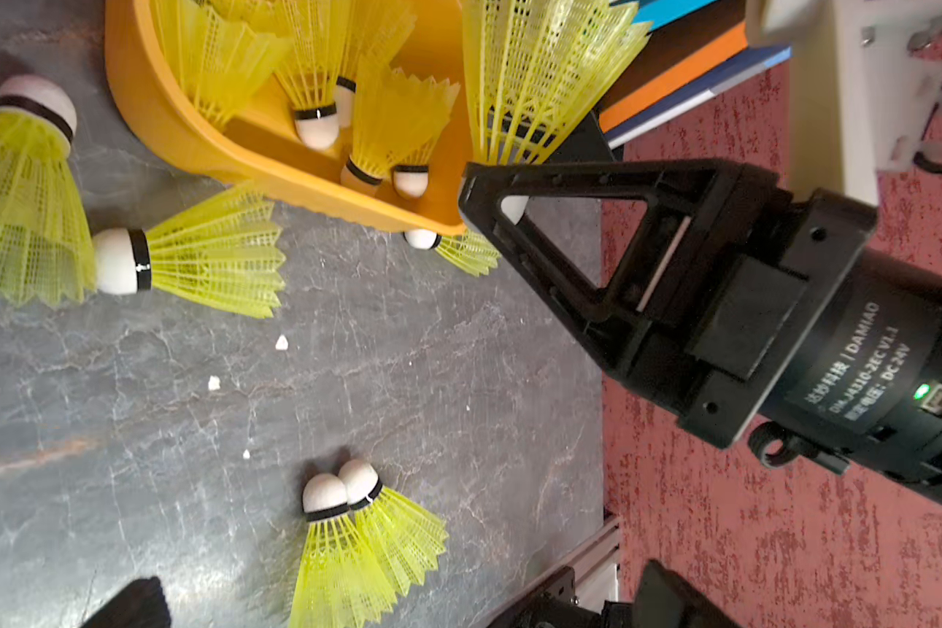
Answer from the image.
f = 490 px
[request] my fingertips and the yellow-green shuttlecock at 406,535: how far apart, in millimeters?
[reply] I'd put it at 236 millimeters.
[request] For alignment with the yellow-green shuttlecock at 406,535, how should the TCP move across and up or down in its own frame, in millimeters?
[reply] You'd move 3 millimeters right and 171 millimeters down.
